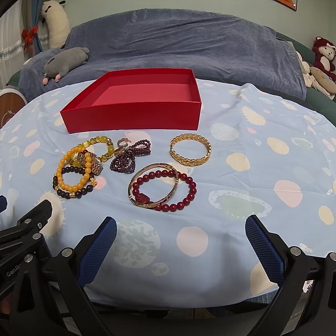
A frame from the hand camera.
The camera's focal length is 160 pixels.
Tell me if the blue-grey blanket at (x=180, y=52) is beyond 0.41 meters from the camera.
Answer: yes
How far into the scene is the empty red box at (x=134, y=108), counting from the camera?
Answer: 0.223 meters
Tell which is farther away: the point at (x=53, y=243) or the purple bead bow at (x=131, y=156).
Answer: the purple bead bow at (x=131, y=156)
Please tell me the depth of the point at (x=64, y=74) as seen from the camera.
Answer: 0.833 meters
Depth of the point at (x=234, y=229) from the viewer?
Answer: 0.139 meters
